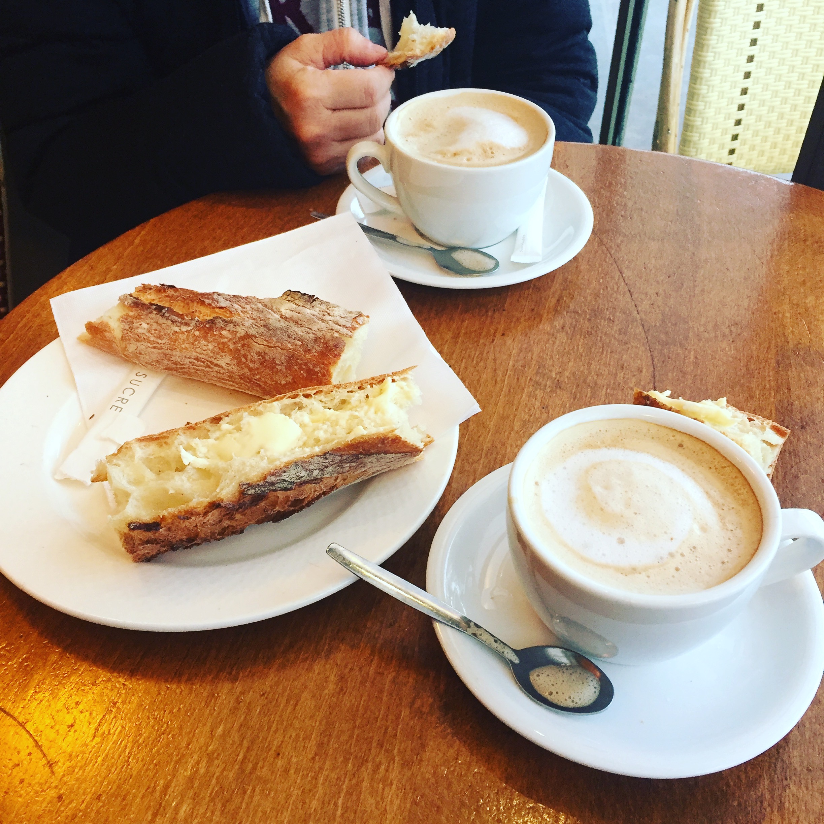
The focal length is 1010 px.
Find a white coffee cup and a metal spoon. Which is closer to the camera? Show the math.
White coffee cup: at (455, 186), depth ≈ 59.5 cm
Metal spoon: at (526, 665), depth ≈ 40.1 cm
Depths: 40.1 < 59.5
Answer: metal spoon
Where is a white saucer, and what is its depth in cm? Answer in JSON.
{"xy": [424, 267], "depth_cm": 62.1}
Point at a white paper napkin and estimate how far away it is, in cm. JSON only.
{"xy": [268, 277], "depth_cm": 59.6}
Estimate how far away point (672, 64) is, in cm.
85.8
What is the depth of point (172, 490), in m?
0.467
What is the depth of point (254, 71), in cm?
68.5
